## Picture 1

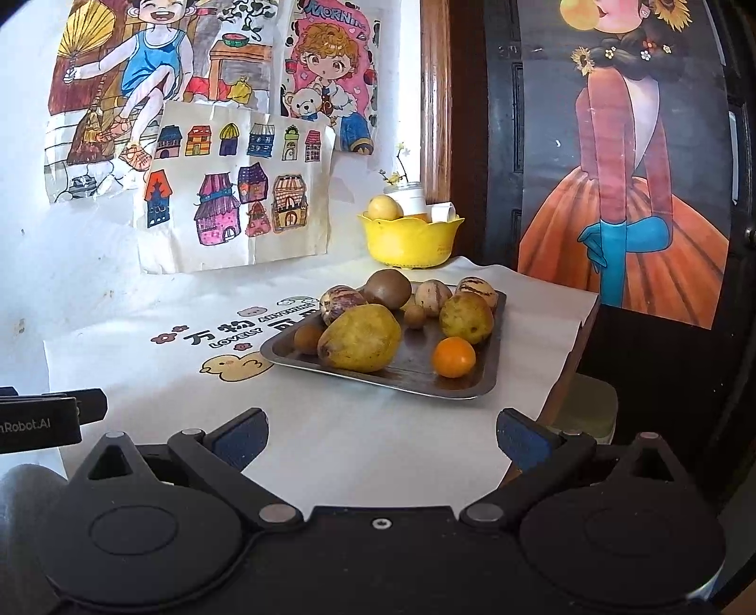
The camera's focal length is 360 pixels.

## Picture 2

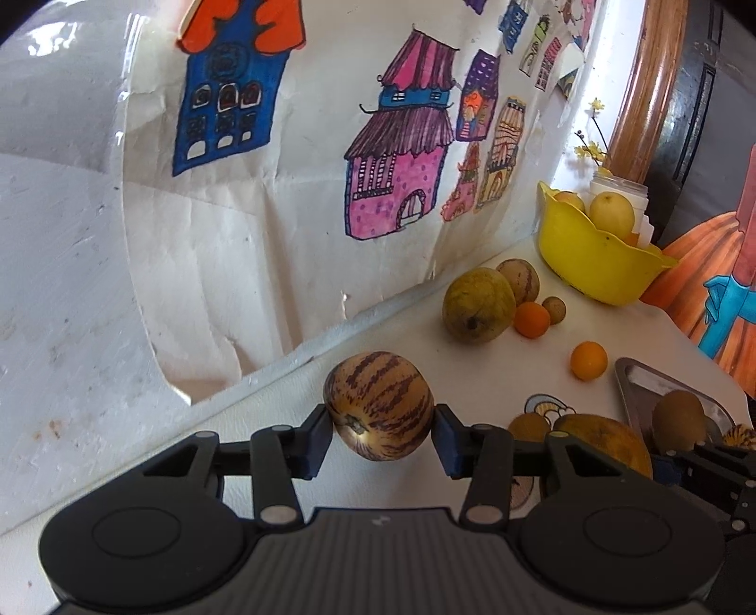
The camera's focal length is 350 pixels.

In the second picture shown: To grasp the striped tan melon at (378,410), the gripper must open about 0.042 meters.
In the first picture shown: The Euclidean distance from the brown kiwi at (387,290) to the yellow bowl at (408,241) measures 0.228 meters.
